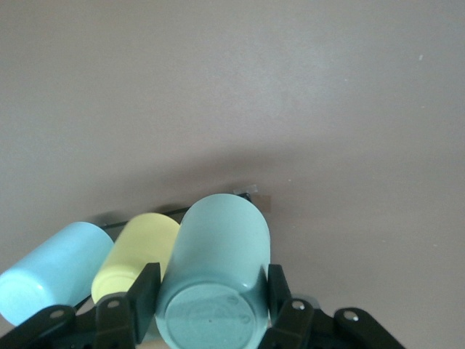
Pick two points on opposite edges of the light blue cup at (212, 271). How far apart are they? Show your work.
Actual size ≈ 5.0 cm
Edge pixels: (167, 270), (266, 273)
Size in pixels = √((266 - 167)² + (273 - 270)²) = 99 px
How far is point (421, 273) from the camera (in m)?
0.38
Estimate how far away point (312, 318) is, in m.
0.11
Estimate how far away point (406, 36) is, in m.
0.32
